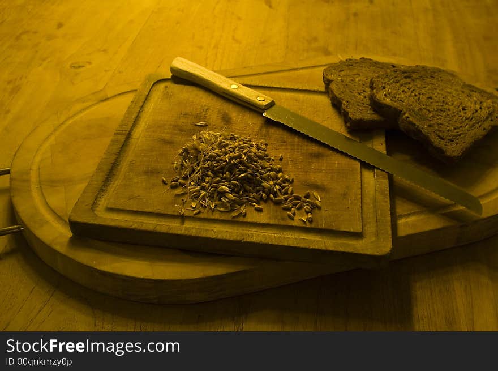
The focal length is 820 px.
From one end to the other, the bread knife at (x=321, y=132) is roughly 30.1 cm.
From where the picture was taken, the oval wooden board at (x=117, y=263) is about 64.2 cm away.
